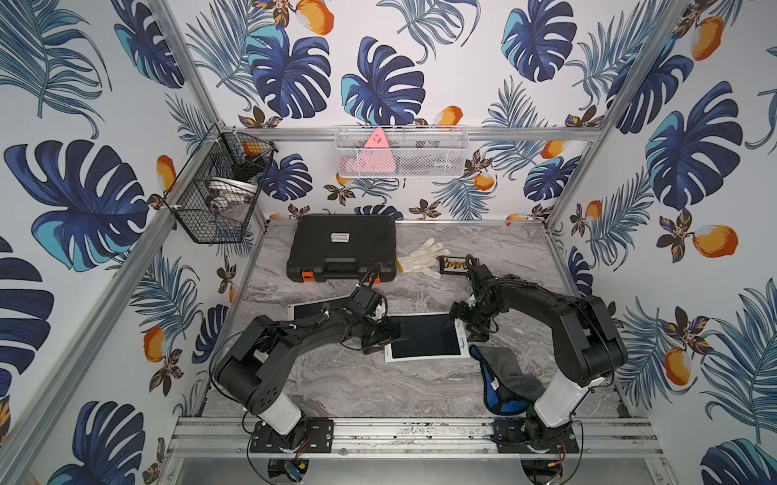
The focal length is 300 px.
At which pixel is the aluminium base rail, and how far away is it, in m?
(603, 438), 0.779 m
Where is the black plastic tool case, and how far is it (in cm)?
(344, 247), 107.2 cm
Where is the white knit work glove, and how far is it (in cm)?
(424, 259), 112.1 cm
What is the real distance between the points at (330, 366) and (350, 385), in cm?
8.6
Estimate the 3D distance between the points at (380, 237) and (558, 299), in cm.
65.6
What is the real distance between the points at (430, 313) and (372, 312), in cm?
29.4
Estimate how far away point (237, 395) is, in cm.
46.0
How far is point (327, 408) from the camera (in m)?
0.805
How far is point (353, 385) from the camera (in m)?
0.841
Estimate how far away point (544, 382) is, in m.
0.850
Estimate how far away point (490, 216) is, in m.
1.269
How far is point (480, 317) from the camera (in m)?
0.809
